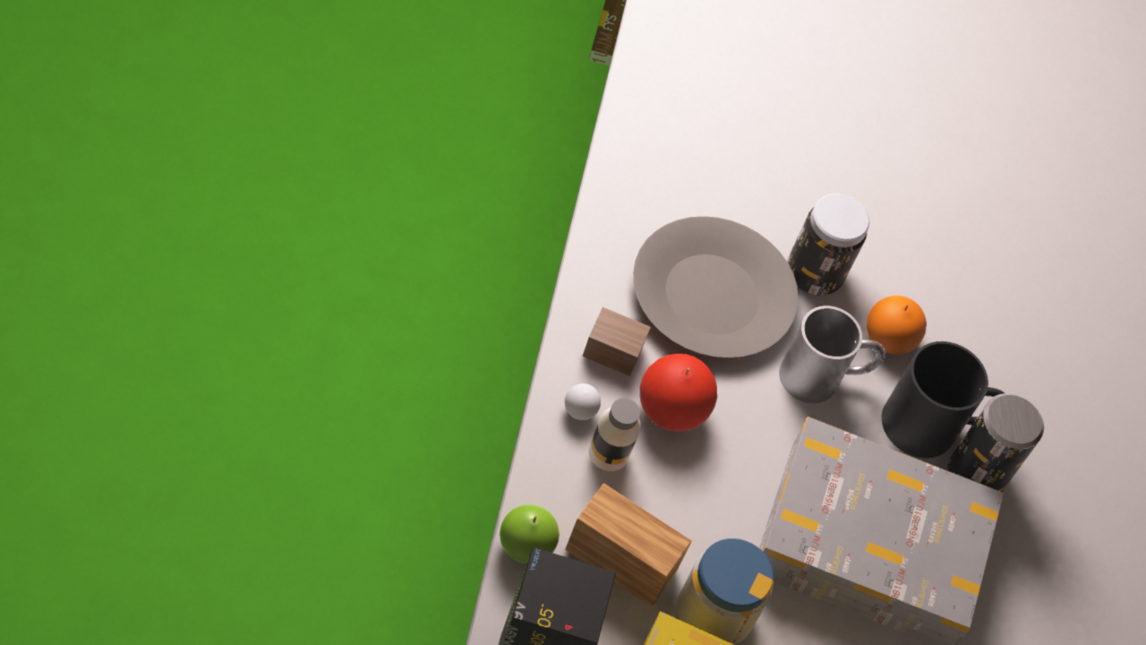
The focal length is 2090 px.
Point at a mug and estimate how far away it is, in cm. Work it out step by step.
Pixel: (825, 355)
Edges: (790, 394), (858, 324)
Apparent size = sqrt((858 - 790)**2 + (394 - 324)**2) = 98 px
True size ~ 10.7 cm
Depth = focal length * true size / apparent size = 2090 * 10.7 / 98 = 228.2 cm
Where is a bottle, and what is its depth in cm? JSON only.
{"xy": [615, 435], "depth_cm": 213.0}
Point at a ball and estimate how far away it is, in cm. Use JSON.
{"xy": [582, 401], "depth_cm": 218.2}
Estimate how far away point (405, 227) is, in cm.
347.1
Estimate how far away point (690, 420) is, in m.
2.18
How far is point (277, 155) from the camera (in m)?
3.50
